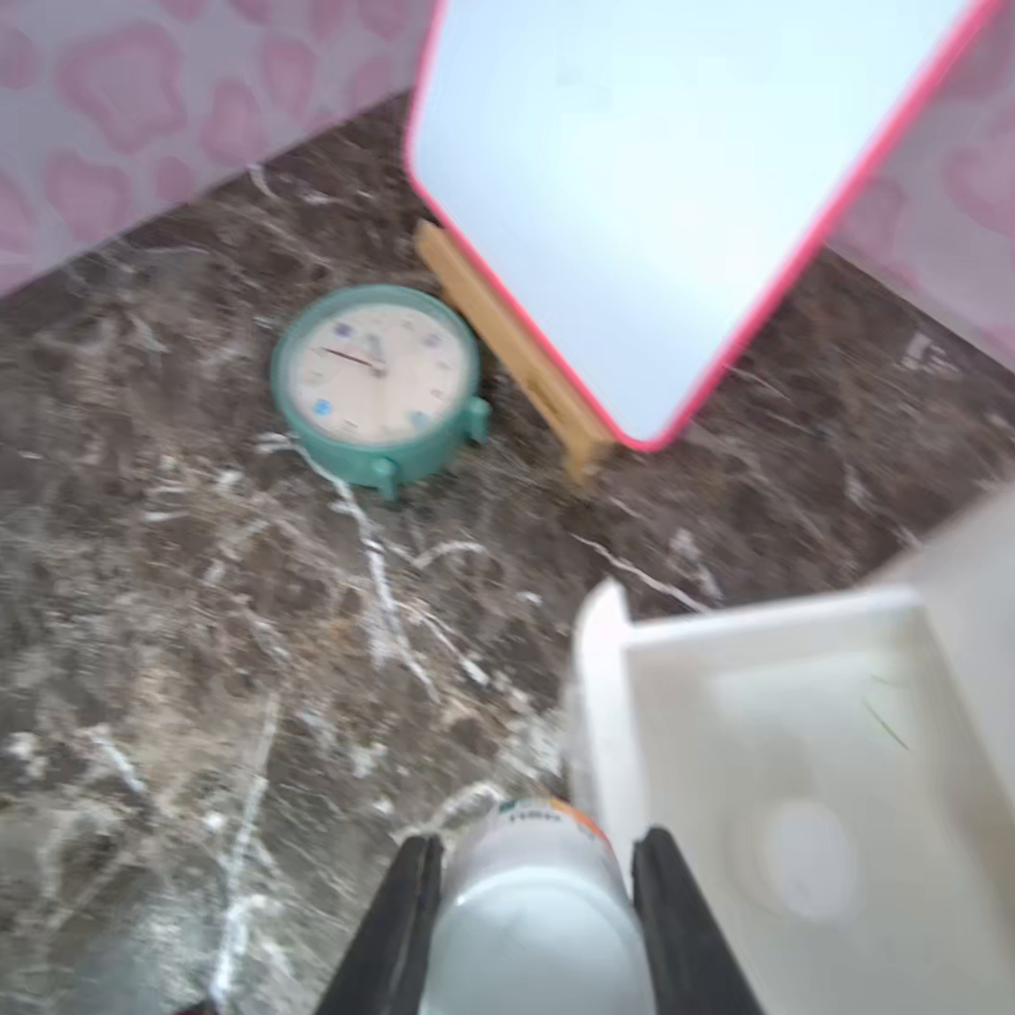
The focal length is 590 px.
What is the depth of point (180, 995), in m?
0.264
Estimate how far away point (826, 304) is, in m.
0.461
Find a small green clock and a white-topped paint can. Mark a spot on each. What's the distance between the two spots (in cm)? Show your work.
Small green clock: at (377, 356), depth ≈ 37.9 cm
White-topped paint can: at (536, 989), depth ≈ 7.3 cm
Offset in the image plane ≈ 18.3 cm
Depth offset = 37.9 - 7.3 = 30.6 cm
Distance = √(offset in the image plane² + depth offset²) = √(18.3² + 30.6²) = 35.7 cm
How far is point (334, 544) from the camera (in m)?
0.356
